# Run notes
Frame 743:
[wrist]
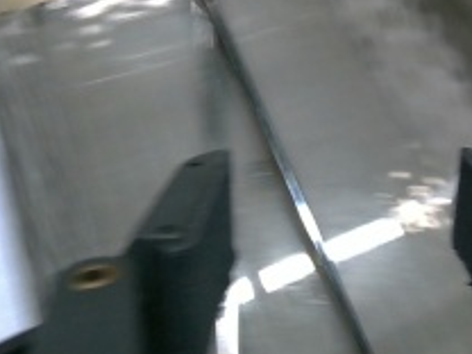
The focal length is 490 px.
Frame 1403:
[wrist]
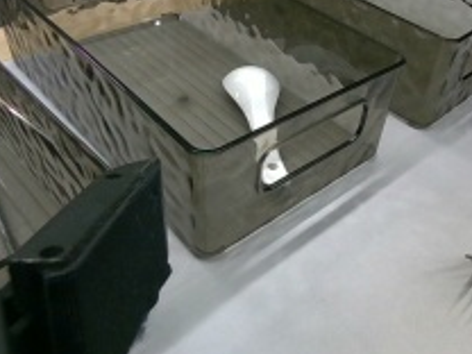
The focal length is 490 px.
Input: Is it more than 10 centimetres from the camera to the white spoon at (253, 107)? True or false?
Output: true
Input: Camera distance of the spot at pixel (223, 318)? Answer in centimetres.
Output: 24.3 centimetres
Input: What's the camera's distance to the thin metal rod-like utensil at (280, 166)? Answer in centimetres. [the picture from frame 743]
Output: 21.3 centimetres
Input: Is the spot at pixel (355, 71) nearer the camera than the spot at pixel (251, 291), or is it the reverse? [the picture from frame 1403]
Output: the spot at pixel (251, 291)
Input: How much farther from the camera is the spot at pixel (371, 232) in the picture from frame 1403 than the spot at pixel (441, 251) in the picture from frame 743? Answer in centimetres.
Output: 8.9 centimetres
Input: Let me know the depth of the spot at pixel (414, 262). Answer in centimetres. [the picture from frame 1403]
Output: 26.8 centimetres
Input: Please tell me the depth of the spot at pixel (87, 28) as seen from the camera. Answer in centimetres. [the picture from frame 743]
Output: 25.0 centimetres
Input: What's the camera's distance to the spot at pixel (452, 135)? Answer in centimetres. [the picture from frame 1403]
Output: 35.4 centimetres
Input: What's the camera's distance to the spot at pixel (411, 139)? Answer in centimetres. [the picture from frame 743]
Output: 21.6 centimetres
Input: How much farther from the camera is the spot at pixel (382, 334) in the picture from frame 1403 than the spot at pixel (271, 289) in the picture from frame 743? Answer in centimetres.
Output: 4.6 centimetres
